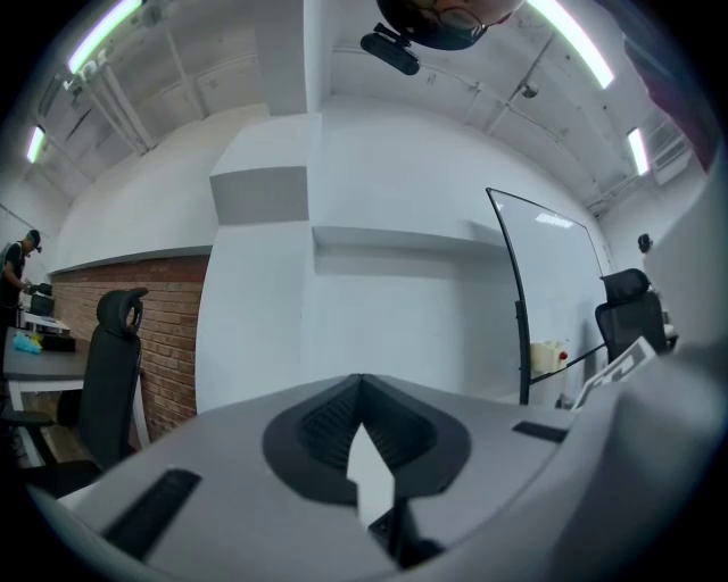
**Question:** depth from camera for the point at [345, 354]
Report lengths in cm.
**Answer:** around 68.9 centimeters

**Question:** The point at [297, 173] from the point at [345, 354], distance? Report lengths in cm.
**Answer:** around 72.3 centimeters

**Question:** Guess how far the point at [346, 251] is from the lens. Report lengths in cm.
**Answer:** around 81.0 centimeters

**Question:** Distance of the point at [223, 257] from the lens? Report lengths in cm.
**Answer:** around 54.7 centimeters

**Question:** the depth at the point at [333, 335]? Report lengths in cm.
**Answer:** around 70.3 centimeters

